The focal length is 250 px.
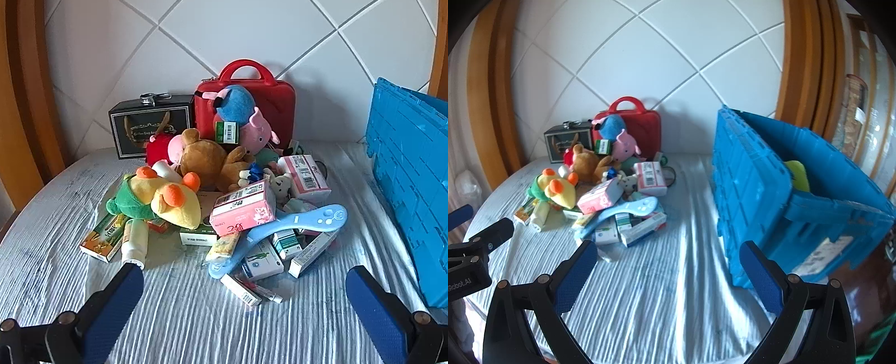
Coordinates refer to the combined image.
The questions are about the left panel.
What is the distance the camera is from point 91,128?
0.84 meters

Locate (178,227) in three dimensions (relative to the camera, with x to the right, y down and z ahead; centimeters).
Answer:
(-10.6, 10.4, 55.6)

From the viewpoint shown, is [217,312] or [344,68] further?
[344,68]

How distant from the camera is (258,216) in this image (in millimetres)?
439

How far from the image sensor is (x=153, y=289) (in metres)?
0.44

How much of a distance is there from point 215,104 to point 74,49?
1.980ft

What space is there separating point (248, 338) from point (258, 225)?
0.21 meters

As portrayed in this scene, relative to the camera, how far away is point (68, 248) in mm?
524

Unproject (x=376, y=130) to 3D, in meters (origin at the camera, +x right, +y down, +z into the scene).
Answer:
(0.431, -0.155, 0.587)

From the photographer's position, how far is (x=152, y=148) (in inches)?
29.13

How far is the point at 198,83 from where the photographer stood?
768 mm

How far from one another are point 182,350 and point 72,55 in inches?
37.22

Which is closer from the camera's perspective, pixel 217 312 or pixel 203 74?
pixel 217 312

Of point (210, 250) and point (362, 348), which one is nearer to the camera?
point (362, 348)

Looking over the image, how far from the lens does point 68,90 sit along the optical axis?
0.75 m

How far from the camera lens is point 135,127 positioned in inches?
28.79

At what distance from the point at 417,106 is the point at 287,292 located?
462mm
